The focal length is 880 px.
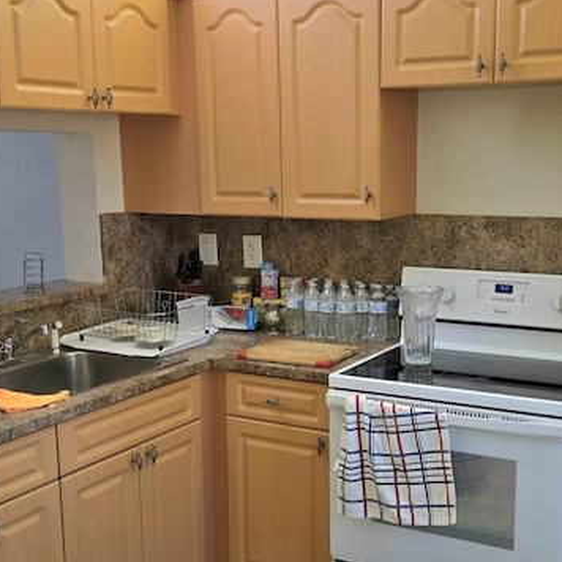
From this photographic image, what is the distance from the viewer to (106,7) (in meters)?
2.93

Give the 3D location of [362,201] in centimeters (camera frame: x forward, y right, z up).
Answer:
(293, 27, 26)

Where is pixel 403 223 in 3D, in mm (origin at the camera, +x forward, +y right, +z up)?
(3160, 437, 203)

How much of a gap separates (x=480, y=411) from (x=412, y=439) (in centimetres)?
20

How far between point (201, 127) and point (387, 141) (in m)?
0.69

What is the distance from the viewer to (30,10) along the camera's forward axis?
8.77ft

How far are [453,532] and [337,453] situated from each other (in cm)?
41

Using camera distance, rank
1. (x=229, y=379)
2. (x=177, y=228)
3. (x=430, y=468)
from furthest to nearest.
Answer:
(x=177, y=228)
(x=229, y=379)
(x=430, y=468)

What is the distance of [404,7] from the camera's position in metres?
2.77

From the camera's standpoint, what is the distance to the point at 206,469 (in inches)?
116

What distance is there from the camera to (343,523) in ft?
8.63

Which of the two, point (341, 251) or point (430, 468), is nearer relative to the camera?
point (430, 468)

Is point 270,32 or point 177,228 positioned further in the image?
point 177,228

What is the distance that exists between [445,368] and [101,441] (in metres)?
1.06

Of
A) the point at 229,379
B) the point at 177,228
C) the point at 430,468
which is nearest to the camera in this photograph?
the point at 430,468

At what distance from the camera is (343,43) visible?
2.90 metres

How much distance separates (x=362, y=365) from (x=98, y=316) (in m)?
1.10

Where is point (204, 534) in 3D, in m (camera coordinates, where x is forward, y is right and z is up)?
(2.95, -0.26, -0.86)

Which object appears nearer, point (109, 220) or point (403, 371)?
point (403, 371)

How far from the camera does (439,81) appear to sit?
2742 millimetres

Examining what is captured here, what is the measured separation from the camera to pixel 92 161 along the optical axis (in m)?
3.34

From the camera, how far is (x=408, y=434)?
7.96 ft

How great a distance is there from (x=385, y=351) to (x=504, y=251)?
1.75 feet
